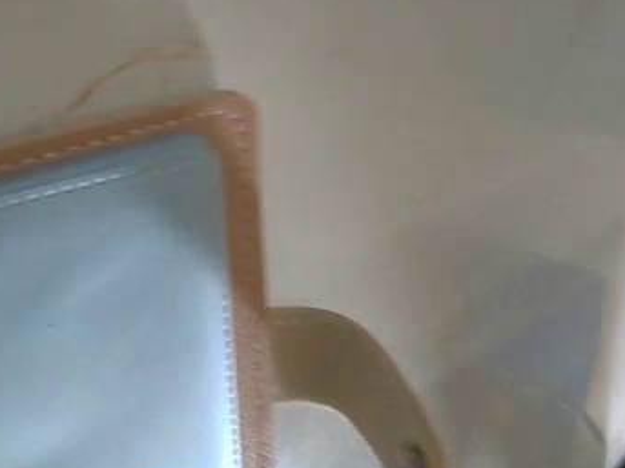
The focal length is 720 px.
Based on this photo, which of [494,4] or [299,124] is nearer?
[299,124]

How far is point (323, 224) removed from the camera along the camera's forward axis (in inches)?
5.23

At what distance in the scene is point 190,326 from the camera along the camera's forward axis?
10.8cm

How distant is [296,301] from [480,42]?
0.068m

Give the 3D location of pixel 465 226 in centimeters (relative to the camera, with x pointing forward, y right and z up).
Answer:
(17.1, 3.6, 0.2)

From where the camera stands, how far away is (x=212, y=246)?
10.9 centimetres

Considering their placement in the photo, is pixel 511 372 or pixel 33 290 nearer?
pixel 33 290

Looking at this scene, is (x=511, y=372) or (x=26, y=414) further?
(x=511, y=372)

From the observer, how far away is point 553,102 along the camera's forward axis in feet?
0.607

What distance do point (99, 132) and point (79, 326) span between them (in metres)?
0.026

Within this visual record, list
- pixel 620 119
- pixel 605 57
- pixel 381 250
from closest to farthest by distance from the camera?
pixel 381 250 → pixel 605 57 → pixel 620 119

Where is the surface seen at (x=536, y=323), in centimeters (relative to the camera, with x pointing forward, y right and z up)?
(22.0, 6.8, -2.7)

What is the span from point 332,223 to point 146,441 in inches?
2.07

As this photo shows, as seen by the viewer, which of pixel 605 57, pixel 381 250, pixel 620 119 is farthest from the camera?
pixel 620 119

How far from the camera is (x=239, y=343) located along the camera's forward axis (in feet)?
0.396

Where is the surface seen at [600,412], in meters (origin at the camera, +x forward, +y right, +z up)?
(0.300, 0.119, -0.074)

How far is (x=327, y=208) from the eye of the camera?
0.434ft

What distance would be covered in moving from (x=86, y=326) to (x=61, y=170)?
2.1 cm

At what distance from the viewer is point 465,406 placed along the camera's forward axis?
0.661ft

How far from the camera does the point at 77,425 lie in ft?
0.311

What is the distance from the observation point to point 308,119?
0.122 metres

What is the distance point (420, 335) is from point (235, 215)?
7.5 cm

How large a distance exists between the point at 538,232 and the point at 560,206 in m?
0.012
